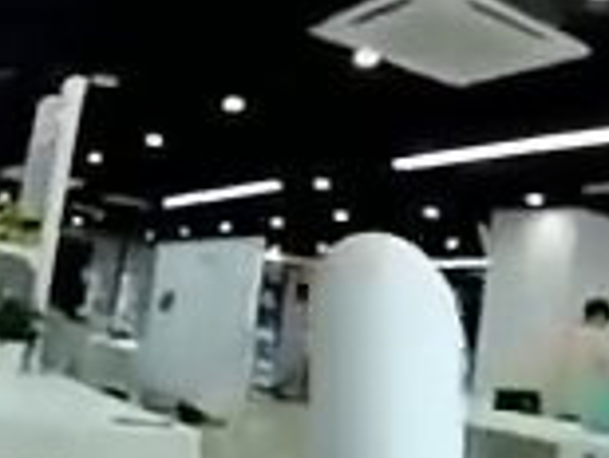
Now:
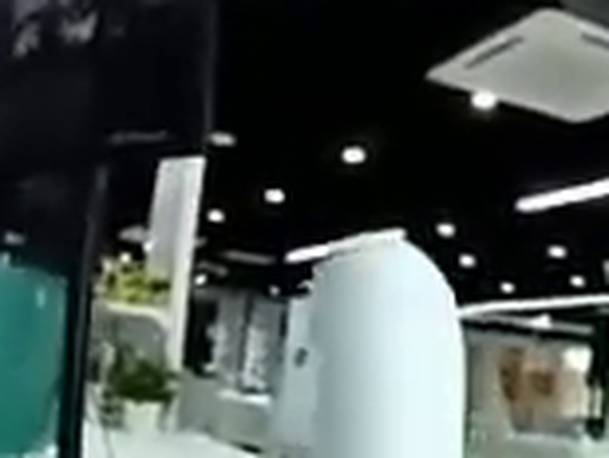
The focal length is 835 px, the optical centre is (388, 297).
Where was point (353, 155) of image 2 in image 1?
[233, 105]
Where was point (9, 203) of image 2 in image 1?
out of view
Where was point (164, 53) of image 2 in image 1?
out of view
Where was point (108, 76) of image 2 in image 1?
out of view
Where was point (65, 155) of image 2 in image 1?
out of view
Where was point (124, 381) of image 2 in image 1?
out of view
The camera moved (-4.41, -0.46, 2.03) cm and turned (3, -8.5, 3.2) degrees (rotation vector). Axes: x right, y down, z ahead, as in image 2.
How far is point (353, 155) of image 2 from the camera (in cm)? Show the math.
Match in image 1: (233, 105)
Lens distortion: small
Without the rotation = (233, 105) rotated by (-3, 8.5, -3.2) degrees = (351, 159)
Shift in y = 159 − 155 = 4 px, too small to triangulate
Depth ≈ 542.7 cm
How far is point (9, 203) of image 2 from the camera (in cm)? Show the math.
Match in image 1: out of view, so can't triangulate
Depth ≈ 100.0 cm
